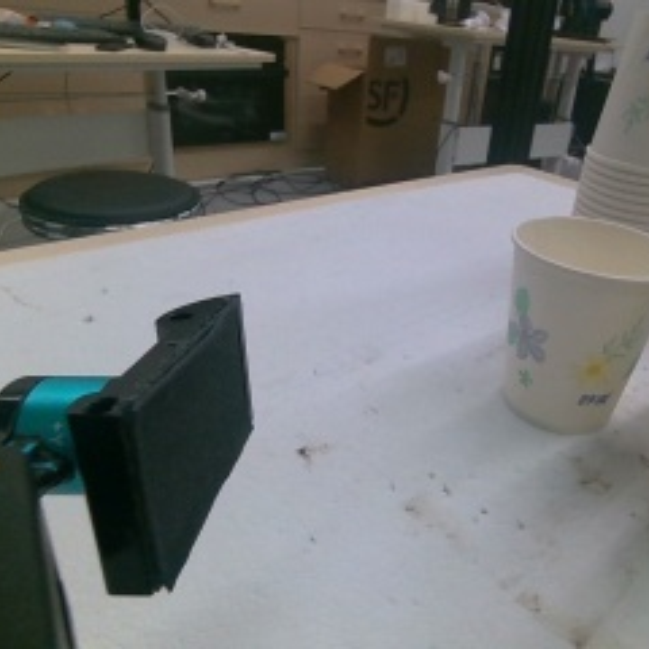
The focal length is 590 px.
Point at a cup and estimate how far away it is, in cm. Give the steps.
Pixel: (615, 260)
Opposite edges: (586, 430), (602, 223)
Apparent size = sqrt((602 - 586)^2 + (430 - 223)^2) = 208 px
Actual size ≈ 9.8 cm
Distance from the camera = focal length * actual size / apparent size = 590 * 9.8 / 208 = 27.8 cm
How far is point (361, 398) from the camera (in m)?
0.272
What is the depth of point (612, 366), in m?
0.244
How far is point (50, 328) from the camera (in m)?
0.297
